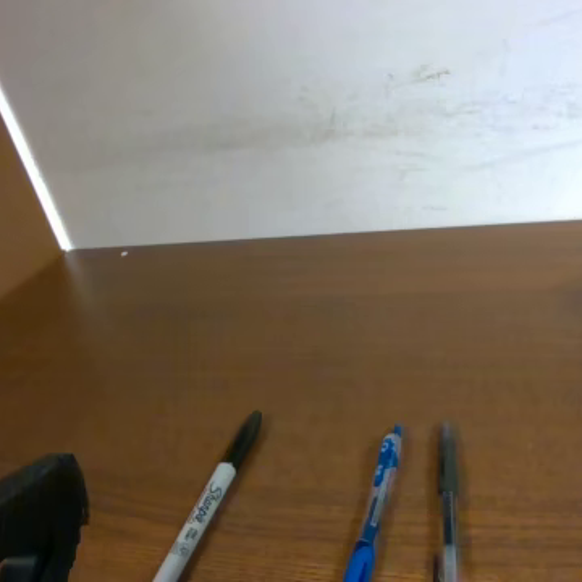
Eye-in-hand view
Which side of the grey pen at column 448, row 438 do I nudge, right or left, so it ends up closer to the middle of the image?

Right.

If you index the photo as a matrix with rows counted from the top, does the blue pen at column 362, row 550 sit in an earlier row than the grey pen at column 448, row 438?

No.

